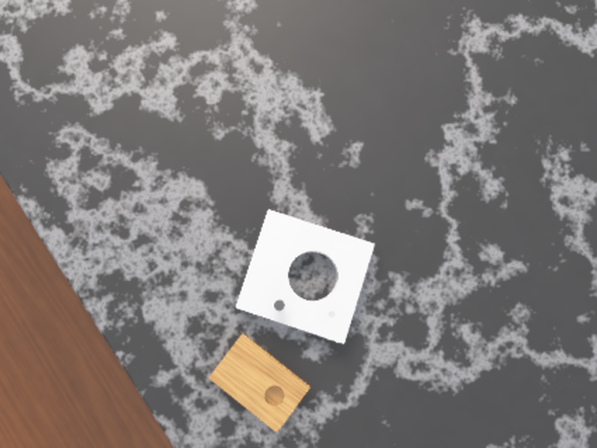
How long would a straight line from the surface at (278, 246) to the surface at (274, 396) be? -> Approximately 12 cm
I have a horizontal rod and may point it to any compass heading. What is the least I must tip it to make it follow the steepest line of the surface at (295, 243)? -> Approximately 0 degrees
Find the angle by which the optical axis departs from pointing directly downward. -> Approximately 6 degrees
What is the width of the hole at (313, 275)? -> Approximately 4 cm
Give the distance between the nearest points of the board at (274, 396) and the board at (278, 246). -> Approximately 2 cm
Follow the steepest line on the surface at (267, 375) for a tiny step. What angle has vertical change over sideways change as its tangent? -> Approximately 0 degrees
